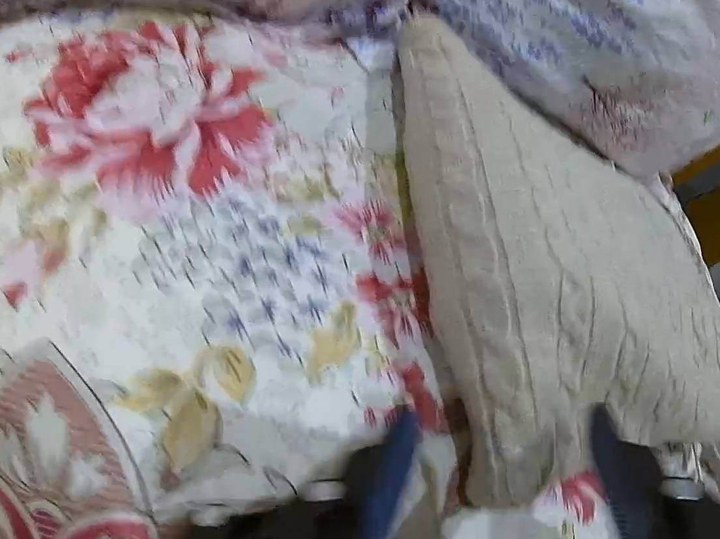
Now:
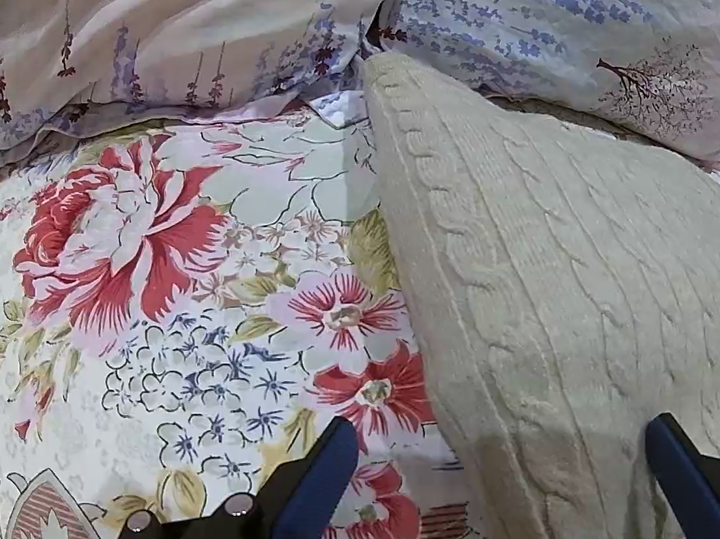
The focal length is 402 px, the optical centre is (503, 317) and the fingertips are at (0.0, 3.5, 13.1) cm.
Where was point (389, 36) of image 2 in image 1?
[424, 5]
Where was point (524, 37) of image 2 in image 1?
[533, 41]
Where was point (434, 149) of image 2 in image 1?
[451, 116]
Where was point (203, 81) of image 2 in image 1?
out of view
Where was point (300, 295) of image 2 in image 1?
[343, 205]
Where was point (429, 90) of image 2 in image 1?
[456, 64]
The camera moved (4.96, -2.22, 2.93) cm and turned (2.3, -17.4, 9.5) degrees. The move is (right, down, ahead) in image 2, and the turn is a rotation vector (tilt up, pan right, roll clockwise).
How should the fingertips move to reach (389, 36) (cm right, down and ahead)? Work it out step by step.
Match in image 1: (424, 5)
Lens distortion: too large to triangulate
Estimated depth ≈ 20.5 cm
Right of the camera ≈ -7.3 cm
Down from the camera ≈ -18.2 cm
Offset = (right, down, depth) - fingertips = (-7.3, -18.2, 20.5) - (0.0, 3.5, 13.1) = (-7.3, -21.7, 7.4) cm
Is that point where the fingertips would close? no
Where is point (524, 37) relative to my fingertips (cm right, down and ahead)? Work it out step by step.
Match in image 1: (533, 41)
Lens distortion: too large to triangulate
Estimated depth ≈ 21.5 cm
Right of the camera ≈ 1.3 cm
Down from the camera ≈ -18.2 cm
Offset = (right, down, depth) - fingertips = (1.3, -18.2, 21.5) - (0.0, 3.5, 13.1) = (1.3, -21.7, 8.4) cm
Is that point where the fingertips would close? no
